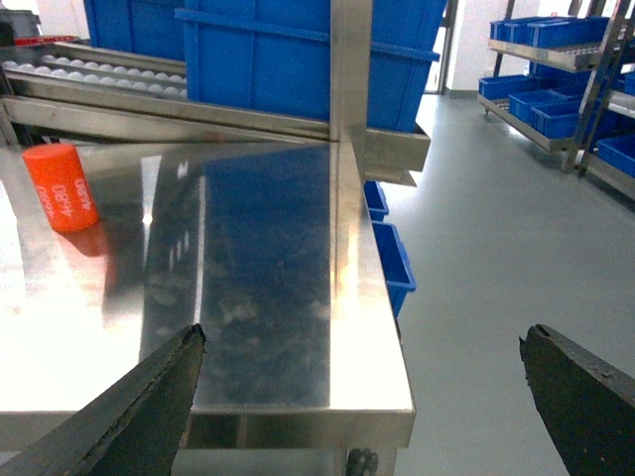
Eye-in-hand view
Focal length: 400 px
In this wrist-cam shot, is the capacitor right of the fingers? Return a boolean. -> false
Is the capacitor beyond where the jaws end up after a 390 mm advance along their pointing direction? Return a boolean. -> false
